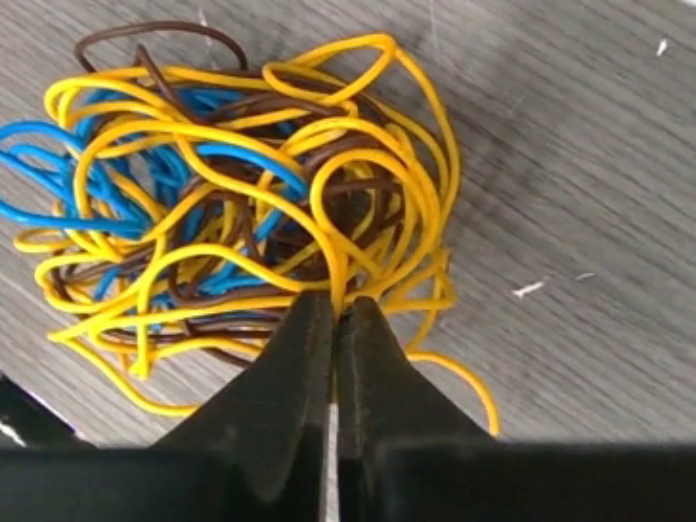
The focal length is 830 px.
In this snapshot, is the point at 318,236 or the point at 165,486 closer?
the point at 165,486

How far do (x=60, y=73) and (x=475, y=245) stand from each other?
11.4cm

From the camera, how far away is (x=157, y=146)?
0.528 feet

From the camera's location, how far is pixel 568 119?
16.9cm

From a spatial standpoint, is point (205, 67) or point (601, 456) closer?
point (601, 456)

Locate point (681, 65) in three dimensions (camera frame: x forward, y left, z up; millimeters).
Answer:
(158, -65, 38)

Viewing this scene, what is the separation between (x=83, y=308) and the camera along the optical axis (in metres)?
0.17

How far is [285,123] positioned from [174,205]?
2.8 cm

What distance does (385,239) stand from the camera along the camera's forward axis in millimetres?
170

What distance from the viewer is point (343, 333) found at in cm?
12.5

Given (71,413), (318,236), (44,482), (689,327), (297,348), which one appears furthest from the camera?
(71,413)

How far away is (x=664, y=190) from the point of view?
166 mm

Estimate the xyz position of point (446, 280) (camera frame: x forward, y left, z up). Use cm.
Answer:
(17.9, -2.1, -0.4)

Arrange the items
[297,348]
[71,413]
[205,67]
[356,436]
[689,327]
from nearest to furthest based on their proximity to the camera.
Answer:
[356,436], [297,348], [689,327], [205,67], [71,413]

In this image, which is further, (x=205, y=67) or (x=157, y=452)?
(x=205, y=67)

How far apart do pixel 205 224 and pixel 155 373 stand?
3.03 inches

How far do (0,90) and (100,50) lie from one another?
3.5 cm

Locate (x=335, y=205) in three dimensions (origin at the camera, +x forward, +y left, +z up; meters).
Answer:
(0.164, 0.002, 0.011)

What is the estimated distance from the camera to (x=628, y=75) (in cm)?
16.2

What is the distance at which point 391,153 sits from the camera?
0.16m

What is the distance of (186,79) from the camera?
0.17 meters

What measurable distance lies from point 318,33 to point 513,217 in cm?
5.9

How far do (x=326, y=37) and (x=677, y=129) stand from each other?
7.6 centimetres
